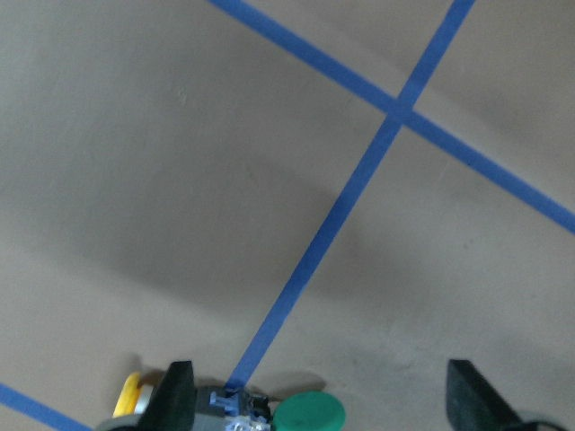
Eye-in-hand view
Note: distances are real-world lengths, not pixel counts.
### Point 231,318 from point 519,70, distance?
0.207 m

### Point 526,88 from point 205,39, distance?
0.174 m

### Point 409,138 from point 265,372, distance?
0.150 m

### Let me know the depth of point 106,171.
0.212 m

### What distance separates point 265,372 from the camera?
0.230 m

